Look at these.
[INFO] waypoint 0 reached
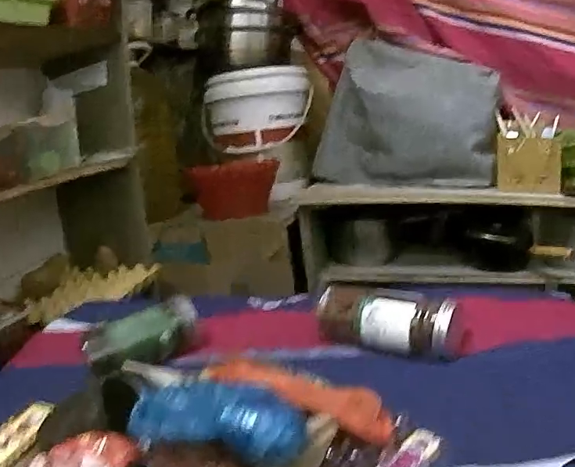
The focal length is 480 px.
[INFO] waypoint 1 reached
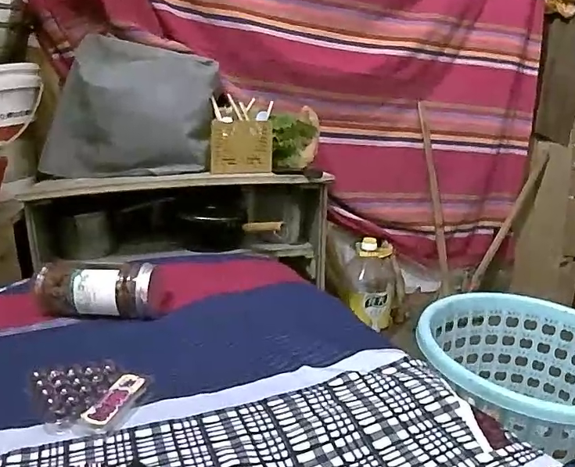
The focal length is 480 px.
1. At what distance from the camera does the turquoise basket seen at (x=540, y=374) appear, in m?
0.506 m or so.
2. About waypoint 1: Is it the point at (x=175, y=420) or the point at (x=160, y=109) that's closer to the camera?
It looks like the point at (x=175, y=420) is nearer.
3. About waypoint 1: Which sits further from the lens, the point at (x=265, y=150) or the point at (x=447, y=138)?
The farther one is the point at (x=447, y=138).
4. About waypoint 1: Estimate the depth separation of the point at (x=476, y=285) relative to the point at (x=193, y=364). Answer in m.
Looks like 1.385 m.
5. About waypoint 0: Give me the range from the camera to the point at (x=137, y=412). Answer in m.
About 0.290 m from the camera.
